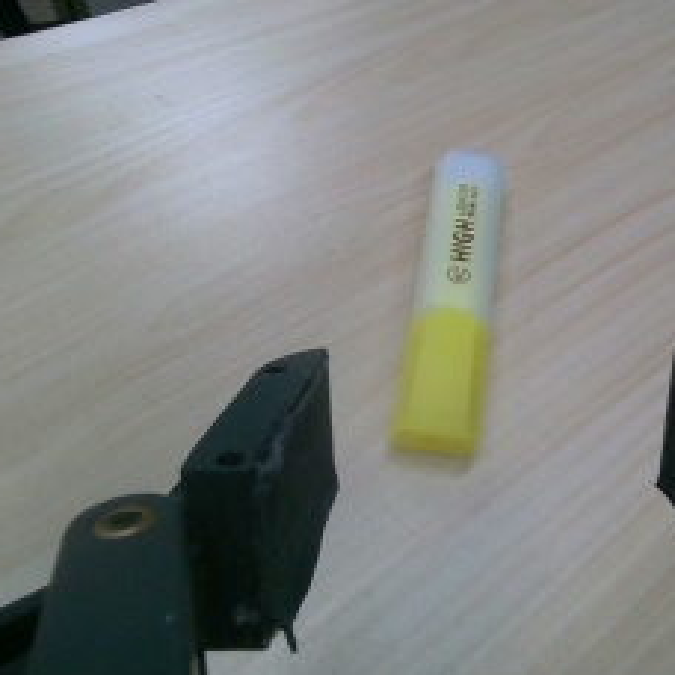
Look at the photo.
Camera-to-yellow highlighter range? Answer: 17cm
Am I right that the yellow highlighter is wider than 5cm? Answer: no
